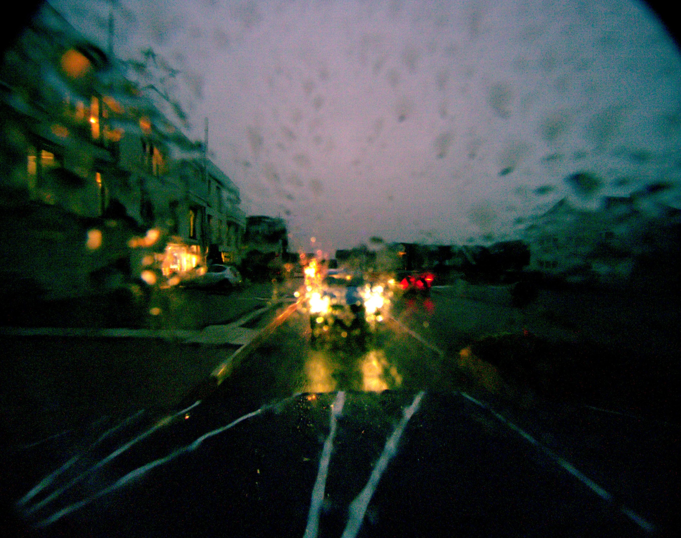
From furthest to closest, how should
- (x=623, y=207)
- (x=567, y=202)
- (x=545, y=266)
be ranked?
(x=545, y=266) → (x=567, y=202) → (x=623, y=207)

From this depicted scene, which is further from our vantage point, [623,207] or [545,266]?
[545,266]

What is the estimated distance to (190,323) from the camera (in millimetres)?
6565

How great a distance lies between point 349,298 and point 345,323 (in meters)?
0.65

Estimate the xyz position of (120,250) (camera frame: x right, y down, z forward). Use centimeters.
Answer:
(-1082, -104, 1172)

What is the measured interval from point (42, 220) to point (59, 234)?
2.52 meters

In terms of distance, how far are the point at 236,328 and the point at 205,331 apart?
2.26 ft

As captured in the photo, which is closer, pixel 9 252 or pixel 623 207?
pixel 9 252

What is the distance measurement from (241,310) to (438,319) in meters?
6.88

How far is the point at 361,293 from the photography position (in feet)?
22.2

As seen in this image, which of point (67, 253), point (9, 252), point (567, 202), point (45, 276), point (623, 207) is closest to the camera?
point (9, 252)

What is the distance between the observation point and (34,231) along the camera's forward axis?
8158 millimetres

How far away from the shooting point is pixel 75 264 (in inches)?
375

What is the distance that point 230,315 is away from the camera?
7.77 metres

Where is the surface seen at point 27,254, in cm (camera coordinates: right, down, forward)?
(-1049, -56, 797)

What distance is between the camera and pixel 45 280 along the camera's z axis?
8509mm

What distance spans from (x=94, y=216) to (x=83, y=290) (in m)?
3.19

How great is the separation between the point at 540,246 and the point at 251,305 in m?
34.8

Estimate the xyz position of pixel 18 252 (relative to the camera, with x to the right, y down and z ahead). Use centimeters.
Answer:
(-1046, -63, 774)

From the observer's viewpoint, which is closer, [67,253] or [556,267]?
[67,253]

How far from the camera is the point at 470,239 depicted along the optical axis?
63.9ft

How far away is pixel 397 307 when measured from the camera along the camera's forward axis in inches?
421

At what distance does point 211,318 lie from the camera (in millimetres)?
7270
